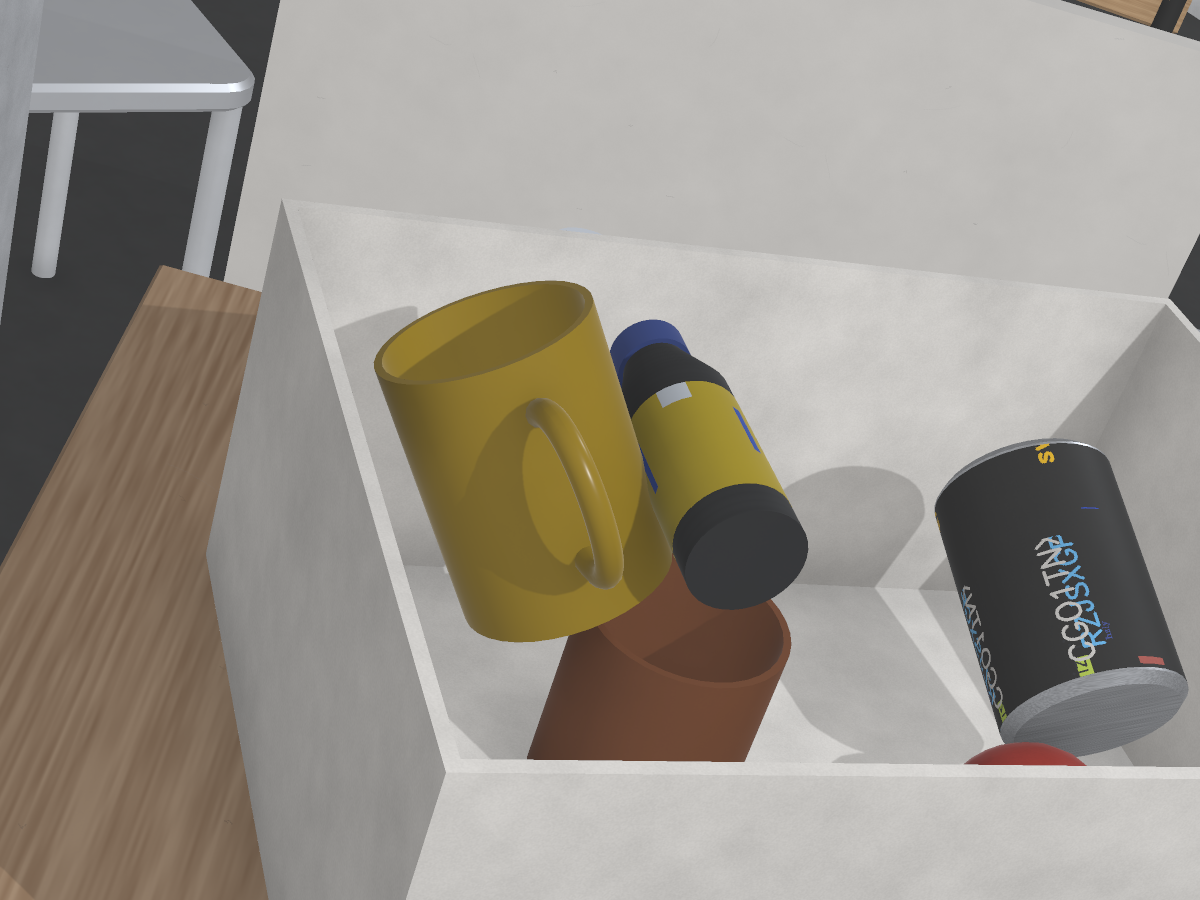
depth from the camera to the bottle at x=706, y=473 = 711 millimetres
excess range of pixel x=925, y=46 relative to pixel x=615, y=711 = 581 millimetres
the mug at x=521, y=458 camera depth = 696 millimetres
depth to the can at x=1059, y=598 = 783 millimetres
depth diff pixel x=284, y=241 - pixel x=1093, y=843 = 126 millimetres
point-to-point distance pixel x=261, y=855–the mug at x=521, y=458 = 170 millimetres
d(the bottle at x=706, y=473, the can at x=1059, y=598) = 163 millimetres
